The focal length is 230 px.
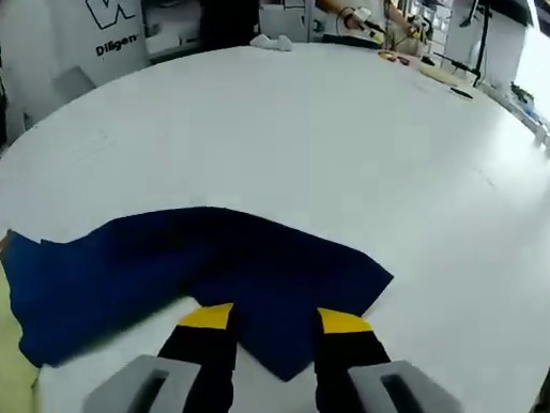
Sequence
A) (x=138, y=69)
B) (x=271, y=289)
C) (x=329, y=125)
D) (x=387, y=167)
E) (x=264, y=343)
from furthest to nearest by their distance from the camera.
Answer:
(x=138, y=69) → (x=329, y=125) → (x=387, y=167) → (x=271, y=289) → (x=264, y=343)

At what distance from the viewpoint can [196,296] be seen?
12.5 centimetres

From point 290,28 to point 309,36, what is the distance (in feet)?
0.71

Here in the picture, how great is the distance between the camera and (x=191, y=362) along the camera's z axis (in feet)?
0.20

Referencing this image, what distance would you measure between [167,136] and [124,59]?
2355mm

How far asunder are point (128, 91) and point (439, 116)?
726 millimetres

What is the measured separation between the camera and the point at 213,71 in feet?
1.56

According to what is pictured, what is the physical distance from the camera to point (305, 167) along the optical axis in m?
0.21

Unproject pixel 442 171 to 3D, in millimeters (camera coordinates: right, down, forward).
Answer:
(203, -42, 217)

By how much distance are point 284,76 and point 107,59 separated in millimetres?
2335

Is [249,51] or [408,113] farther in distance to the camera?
[249,51]

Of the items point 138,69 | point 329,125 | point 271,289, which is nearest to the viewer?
point 271,289

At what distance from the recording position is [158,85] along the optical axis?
43.5 centimetres

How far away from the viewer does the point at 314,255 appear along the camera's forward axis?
0.13m

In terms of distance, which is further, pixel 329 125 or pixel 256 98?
pixel 256 98

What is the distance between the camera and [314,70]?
0.46 m

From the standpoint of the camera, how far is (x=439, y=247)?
0.493 ft

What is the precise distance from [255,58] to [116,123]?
1.462 feet

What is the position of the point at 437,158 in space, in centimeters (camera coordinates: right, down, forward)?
(21.1, -6.1, 23.4)

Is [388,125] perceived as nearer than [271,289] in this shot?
No

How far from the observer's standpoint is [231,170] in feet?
0.69

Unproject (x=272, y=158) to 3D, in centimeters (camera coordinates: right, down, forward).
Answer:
(-0.3, -4.7, 22.1)

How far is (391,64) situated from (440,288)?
2.796 feet
